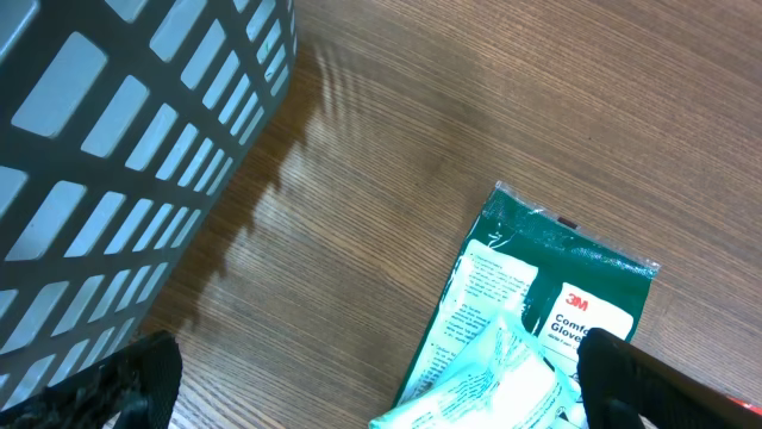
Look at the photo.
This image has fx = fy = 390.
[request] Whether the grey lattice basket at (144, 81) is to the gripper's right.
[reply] no
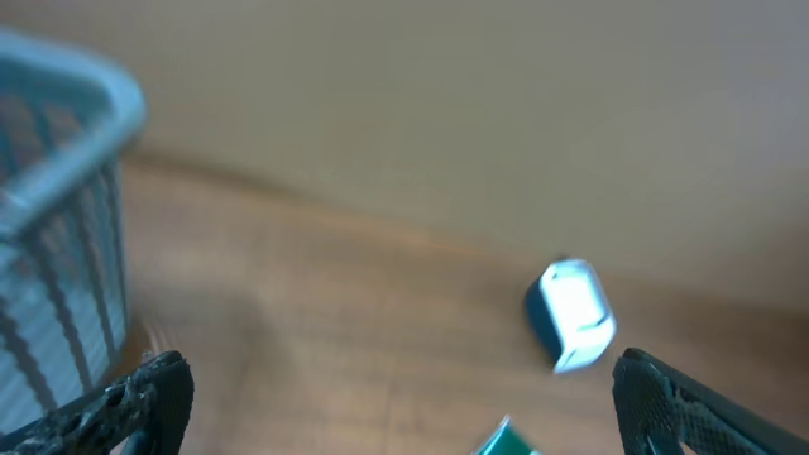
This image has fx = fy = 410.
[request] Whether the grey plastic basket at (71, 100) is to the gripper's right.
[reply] no
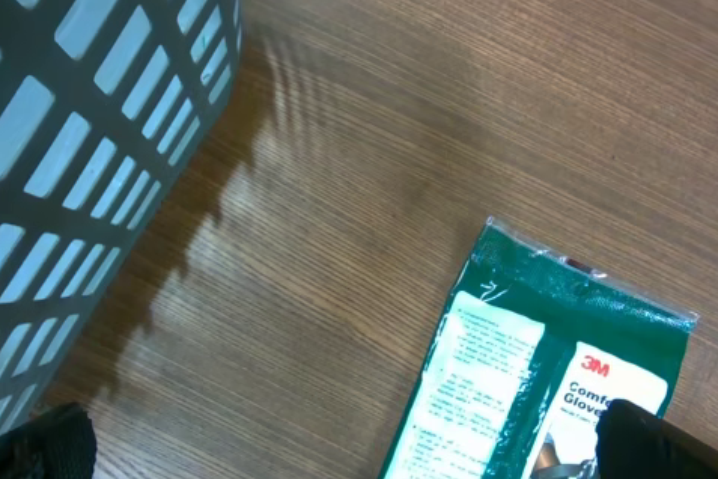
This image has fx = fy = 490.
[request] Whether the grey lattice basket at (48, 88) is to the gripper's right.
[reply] no
